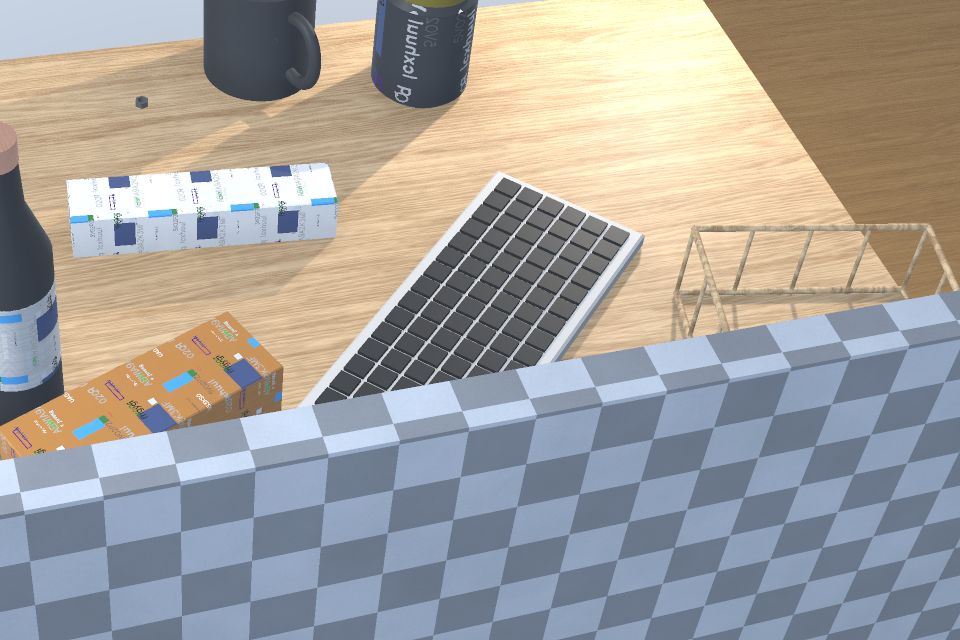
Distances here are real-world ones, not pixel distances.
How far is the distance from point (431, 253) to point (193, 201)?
180 mm

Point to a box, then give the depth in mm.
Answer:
(201, 209), 1277 mm

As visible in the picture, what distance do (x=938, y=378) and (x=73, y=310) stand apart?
77.6 cm

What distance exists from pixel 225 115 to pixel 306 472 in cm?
91.7

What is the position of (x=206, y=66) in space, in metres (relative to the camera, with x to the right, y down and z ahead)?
(-0.226, -0.209, 1.435)

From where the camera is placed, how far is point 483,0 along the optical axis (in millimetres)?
1874

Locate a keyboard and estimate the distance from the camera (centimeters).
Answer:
(488,295), 127.9 centimeters

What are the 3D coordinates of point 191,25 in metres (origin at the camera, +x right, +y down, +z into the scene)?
(-0.294, -0.300, 1.771)

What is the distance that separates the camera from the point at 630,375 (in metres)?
0.567

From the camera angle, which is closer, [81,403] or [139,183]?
[81,403]

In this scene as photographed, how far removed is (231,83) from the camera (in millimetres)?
1419

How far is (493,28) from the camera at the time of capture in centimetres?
153.5

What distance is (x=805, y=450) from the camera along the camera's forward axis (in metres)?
0.619

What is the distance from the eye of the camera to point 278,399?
3.706 feet

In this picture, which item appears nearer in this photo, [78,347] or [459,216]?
[78,347]

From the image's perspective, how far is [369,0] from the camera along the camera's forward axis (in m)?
1.823

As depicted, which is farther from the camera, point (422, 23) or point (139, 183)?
point (422, 23)

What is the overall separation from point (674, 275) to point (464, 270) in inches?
6.63

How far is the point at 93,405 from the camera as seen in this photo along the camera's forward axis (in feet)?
3.507
